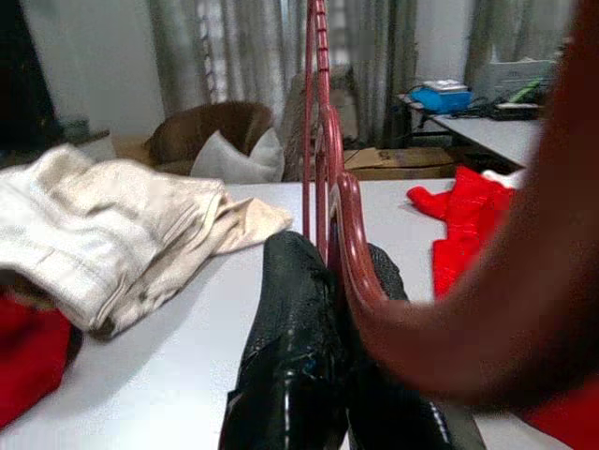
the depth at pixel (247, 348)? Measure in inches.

approx. 3 in

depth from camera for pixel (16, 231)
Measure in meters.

approx. 0.33 m

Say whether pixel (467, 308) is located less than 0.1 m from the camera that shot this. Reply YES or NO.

YES

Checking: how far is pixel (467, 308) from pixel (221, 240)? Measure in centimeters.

approx. 46 cm

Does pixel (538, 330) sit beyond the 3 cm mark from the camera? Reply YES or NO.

YES

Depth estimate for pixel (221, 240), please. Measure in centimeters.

approx. 50 cm

